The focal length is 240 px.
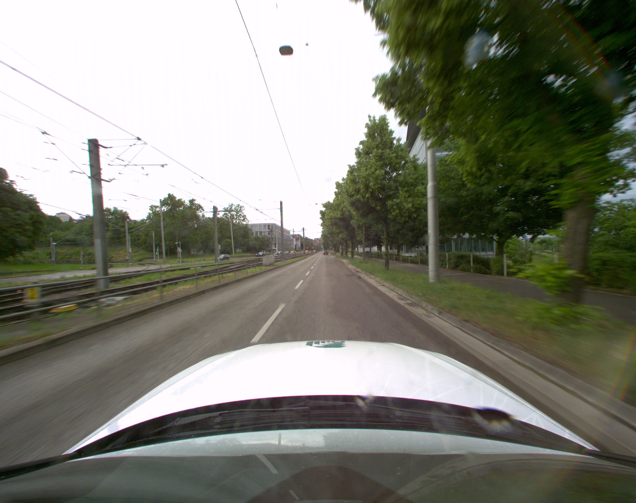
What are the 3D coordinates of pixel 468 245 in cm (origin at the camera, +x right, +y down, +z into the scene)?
(3317, -109, 5420)

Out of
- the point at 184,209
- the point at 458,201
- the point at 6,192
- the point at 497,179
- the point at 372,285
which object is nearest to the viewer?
the point at 497,179

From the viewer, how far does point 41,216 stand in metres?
32.4

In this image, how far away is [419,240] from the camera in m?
23.5

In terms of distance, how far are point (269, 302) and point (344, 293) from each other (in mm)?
2801

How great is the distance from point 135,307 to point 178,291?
2.73m

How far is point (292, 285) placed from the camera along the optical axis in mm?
10835

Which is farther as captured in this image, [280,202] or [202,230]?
[202,230]

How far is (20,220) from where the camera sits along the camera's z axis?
2916 centimetres

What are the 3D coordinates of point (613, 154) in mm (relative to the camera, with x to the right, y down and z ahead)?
(4682, -1514, 3831)

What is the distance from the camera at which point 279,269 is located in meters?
21.9

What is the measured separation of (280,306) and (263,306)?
612 millimetres

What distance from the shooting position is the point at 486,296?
665 centimetres

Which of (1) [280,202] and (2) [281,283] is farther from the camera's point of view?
(1) [280,202]

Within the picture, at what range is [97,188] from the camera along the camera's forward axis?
11888 mm

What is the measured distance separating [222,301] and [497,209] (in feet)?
39.3

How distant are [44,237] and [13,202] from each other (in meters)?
5.50

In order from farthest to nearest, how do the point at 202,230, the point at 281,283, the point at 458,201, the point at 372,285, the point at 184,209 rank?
the point at 202,230 → the point at 184,209 → the point at 458,201 → the point at 281,283 → the point at 372,285

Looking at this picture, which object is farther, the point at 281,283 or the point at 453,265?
the point at 453,265

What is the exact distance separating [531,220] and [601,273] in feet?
28.4

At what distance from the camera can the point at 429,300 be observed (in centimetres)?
622

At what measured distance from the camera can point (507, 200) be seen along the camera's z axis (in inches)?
418

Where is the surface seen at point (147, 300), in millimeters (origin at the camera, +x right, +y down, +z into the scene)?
(-5404, 1529, 7358)
